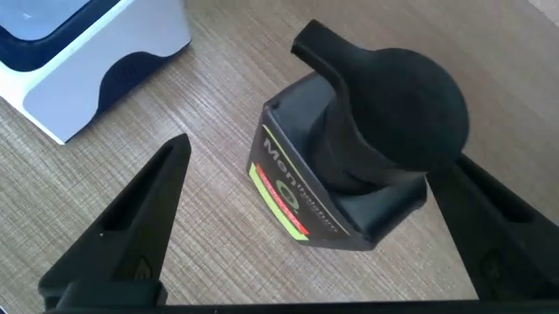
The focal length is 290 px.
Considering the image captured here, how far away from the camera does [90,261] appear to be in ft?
0.218

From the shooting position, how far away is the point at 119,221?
0.265 feet

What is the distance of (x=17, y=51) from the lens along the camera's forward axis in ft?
0.523
